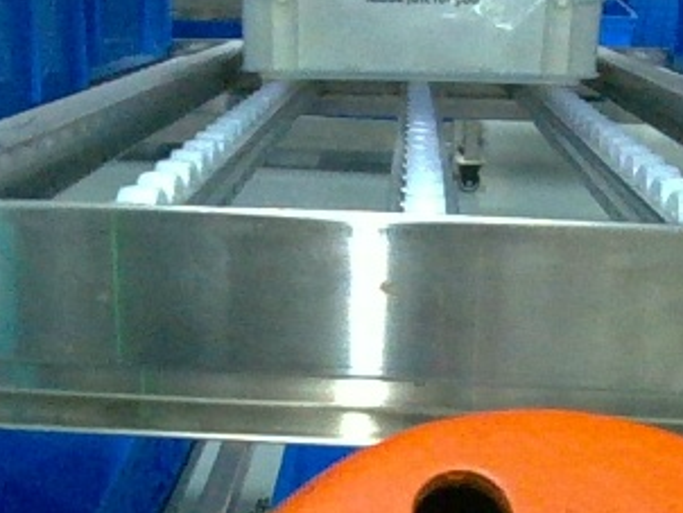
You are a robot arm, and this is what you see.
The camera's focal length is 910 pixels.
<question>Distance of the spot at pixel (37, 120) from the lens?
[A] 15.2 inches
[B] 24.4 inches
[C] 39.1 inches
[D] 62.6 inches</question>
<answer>[B] 24.4 inches</answer>
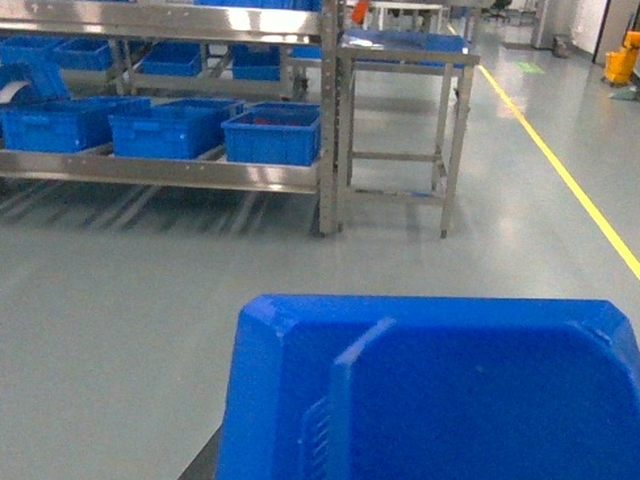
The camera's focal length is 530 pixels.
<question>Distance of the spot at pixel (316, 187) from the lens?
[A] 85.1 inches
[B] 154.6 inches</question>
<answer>[A] 85.1 inches</answer>
